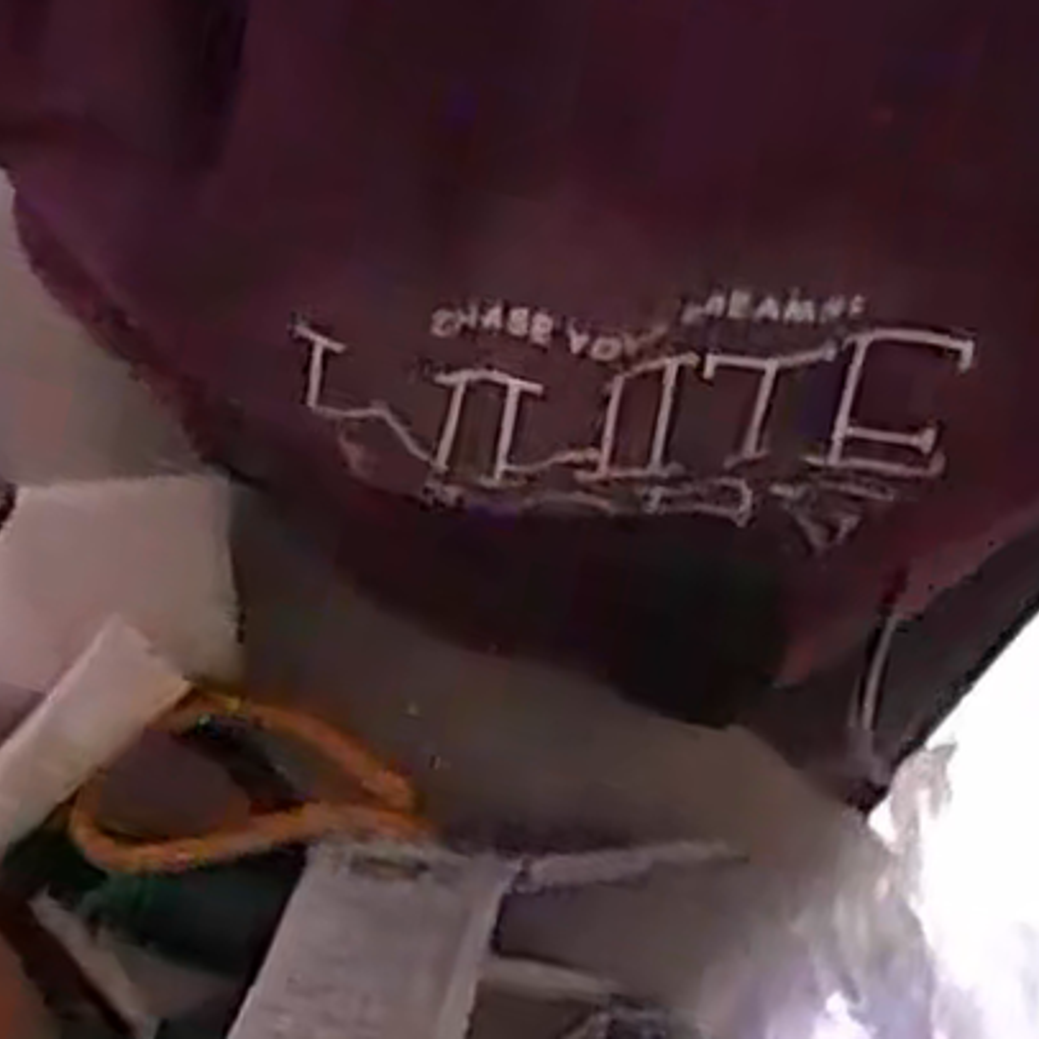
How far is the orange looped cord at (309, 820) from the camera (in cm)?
54.1
